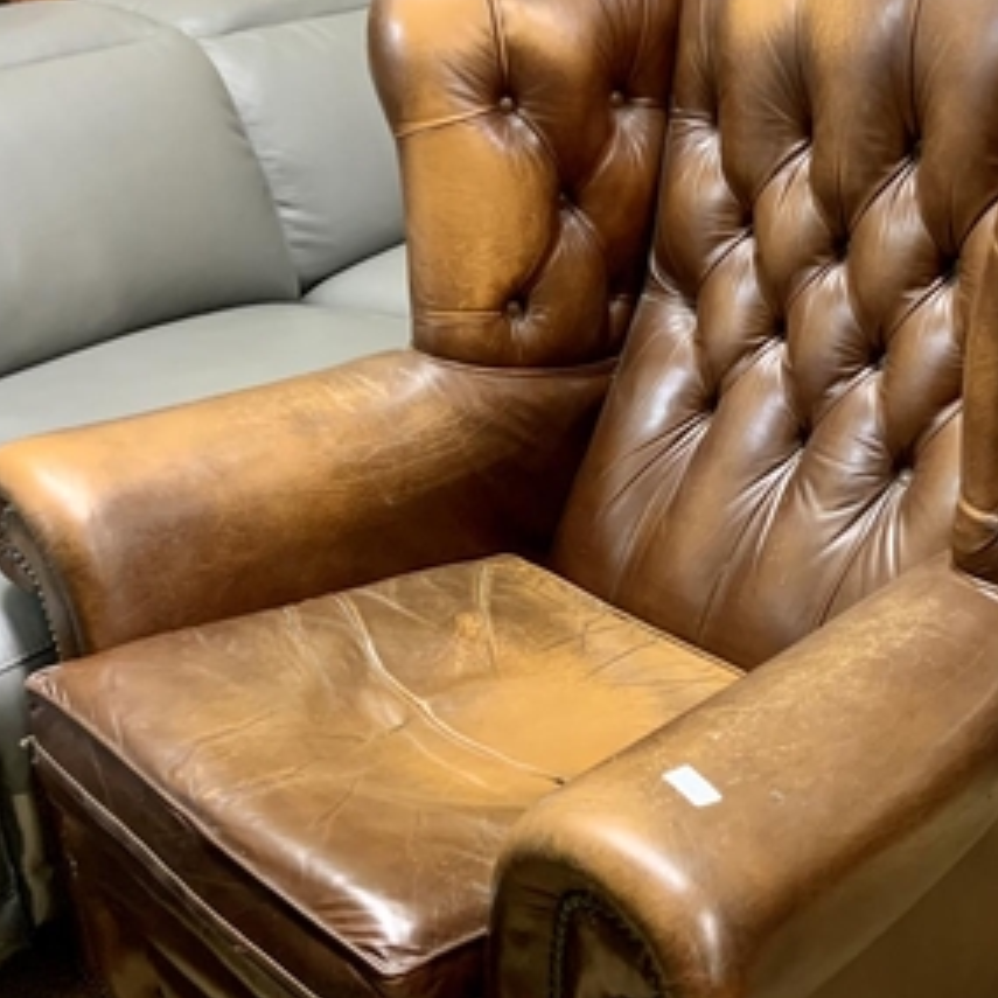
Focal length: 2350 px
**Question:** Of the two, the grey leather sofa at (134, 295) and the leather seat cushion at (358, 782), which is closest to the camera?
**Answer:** the leather seat cushion

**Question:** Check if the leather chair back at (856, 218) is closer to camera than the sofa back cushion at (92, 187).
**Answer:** yep

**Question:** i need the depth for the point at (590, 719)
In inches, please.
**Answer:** 79.2 in

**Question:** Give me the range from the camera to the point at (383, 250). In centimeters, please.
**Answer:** 295.3 cm

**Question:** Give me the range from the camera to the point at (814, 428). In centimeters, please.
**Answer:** 212.6 cm

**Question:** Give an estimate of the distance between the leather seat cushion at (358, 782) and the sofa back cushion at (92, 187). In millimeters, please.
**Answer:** 1017 mm

